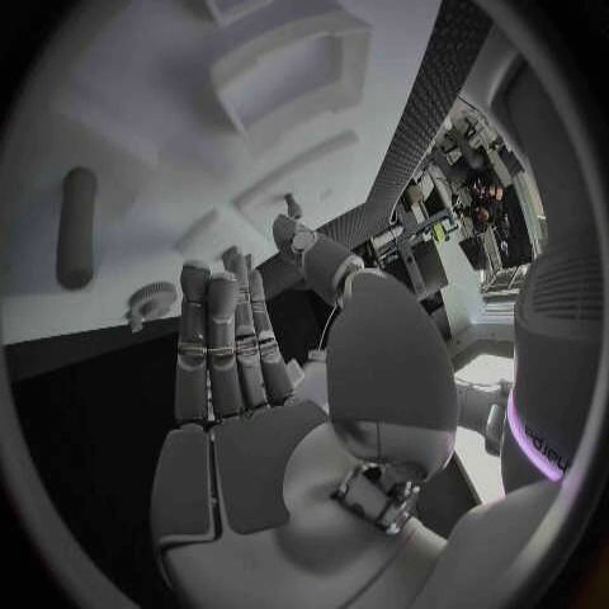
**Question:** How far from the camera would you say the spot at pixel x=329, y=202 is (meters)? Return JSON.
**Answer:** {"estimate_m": 0.205}

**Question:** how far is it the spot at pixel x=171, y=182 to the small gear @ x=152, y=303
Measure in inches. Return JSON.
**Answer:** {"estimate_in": 5.3}

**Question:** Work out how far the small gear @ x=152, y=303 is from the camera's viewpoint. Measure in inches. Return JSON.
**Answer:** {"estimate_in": 6.0}

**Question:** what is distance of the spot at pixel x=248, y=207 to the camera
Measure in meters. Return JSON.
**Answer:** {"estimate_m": 0.134}

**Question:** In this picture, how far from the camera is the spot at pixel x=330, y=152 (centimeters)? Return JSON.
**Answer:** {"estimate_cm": 11.5}

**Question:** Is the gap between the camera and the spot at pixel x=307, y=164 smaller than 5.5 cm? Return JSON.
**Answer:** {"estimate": false}

